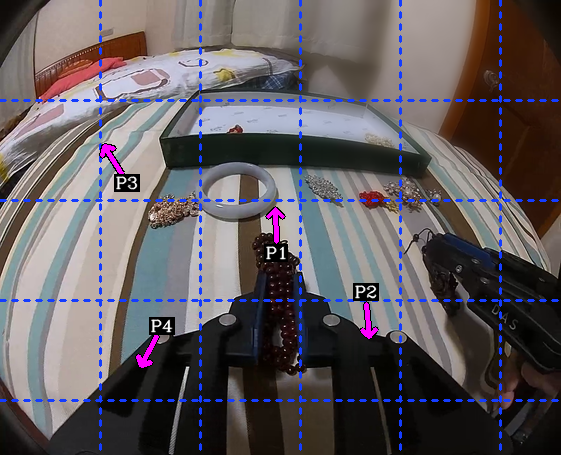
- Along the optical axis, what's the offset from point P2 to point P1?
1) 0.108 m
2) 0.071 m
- 1
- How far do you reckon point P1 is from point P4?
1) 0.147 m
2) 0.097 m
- 1
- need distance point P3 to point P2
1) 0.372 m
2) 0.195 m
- 1
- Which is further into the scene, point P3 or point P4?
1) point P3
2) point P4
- 1
